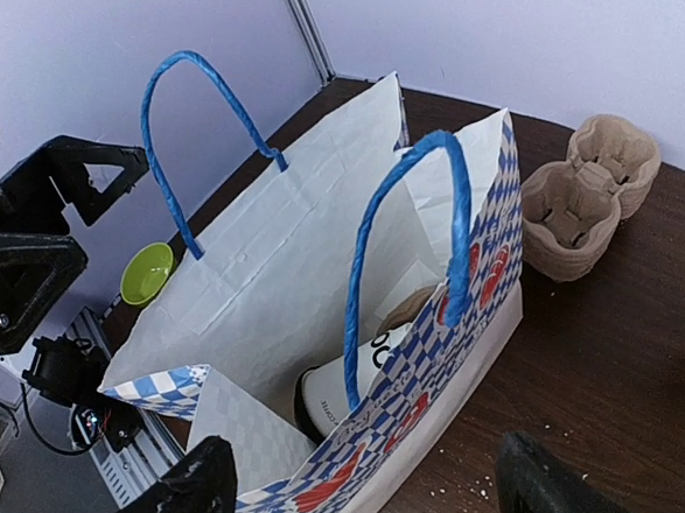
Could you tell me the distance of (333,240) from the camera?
11.62 inches

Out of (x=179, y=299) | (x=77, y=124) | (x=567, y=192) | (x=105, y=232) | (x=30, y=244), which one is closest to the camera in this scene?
(x=30, y=244)

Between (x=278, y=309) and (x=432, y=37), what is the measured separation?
1.815 ft

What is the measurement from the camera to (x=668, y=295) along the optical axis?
1.150 ft

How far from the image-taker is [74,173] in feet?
0.72

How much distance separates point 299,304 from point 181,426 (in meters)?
0.30

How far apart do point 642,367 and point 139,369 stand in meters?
0.45

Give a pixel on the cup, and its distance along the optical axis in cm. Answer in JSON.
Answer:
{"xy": [328, 395], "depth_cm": 31.5}

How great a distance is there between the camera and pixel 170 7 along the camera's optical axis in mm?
549

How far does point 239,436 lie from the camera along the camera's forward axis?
19.2 cm

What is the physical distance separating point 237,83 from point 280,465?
705 millimetres

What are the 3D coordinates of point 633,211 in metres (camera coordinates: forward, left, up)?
(0.371, -0.336, 0.050)

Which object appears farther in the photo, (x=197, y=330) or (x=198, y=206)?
(x=198, y=206)

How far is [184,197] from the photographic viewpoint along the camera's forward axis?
2.439 feet

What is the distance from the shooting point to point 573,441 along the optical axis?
0.32 m

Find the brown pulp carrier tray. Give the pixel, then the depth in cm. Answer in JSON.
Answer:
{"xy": [587, 194], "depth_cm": 36.1}

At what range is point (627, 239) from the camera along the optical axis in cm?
40.7

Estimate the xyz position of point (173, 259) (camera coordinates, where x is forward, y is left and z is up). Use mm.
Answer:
(570, 259, -5)

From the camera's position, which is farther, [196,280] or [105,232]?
[105,232]
